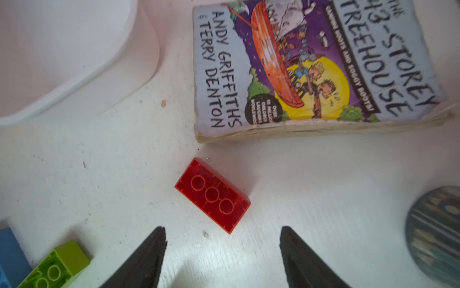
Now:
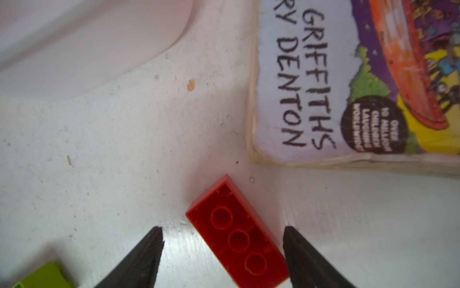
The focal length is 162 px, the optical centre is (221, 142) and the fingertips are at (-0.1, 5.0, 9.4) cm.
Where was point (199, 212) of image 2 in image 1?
[183, 182]
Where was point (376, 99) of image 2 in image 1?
[262, 95]
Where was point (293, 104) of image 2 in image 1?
[217, 104]
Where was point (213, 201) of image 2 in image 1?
[190, 173]
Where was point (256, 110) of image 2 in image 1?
[196, 110]
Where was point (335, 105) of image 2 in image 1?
[240, 102]
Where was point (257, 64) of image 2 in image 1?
[195, 85]
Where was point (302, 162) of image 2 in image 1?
[221, 134]
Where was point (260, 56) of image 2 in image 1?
[196, 80]
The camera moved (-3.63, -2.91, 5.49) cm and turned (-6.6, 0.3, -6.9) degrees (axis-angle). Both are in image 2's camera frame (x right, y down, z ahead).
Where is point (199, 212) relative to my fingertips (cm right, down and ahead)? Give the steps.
Same point in image 1: (183, 182)
Lens distortion: small
Without the rotation = (183, 182) rotated by (6.6, -0.3, 6.9) degrees = (180, 158)
Parallax in y = 158 − 212 = -54 px
Pixels from centre = 158 − 142 = 16 px
Depth = (focal length × move down − pixels from centre × move ahead) / parallax = (162 × (-2.91) − 16 × 5.49) / (-54) = (-471.42 − 87.84) / (-54) = -559.26 / (-54) = 10.4 cm
Right of the camera ≈ -1.4 cm
Down from the camera ≈ 4.2 cm
From the fingertips = (right, down, depth) − fingertips = (-1.4, 4.2, 10.4) − (-0.1, 5.0, 9.4) = (-1.3, -0.8, 1.0) cm
If I closed now, would that point be between the fingertips? maybe
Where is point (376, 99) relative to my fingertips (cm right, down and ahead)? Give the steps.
Same point in image 1: (262, 95)
Lens distortion: small
Without the rotation = (262, 95) rotated by (6.6, -0.3, 6.9) degrees = (269, 80)
Parallax in x = 269 − 376 = -107 px
Pixels from centre = 269 − 221 = 48 px
Depth = (focal length × move right − pixels from centre × move ahead) / parallax = (162 × (-3.63) − 48 × 5.49) / (-107) = (-588.06 − 263.52) / (-107) = -851.58 / (-107) = 8.0 cm
Right of the camera = (x − centre x) × depth / focal length = (376 − 221) × 8.0 / 162 = 7.7 cm
Down from the camera = (y − centre y) × depth / focal length = (99 − 142) × 8.0 / 162 = -2.1 cm
From the fingertips = (right, down, depth) − fingertips = (7.7, -2.1, 8.0) − (-0.1, 5.0, 9.4) = (7.8, -7.1, -1.4) cm
If I closed now, would that point be between the fingertips? no
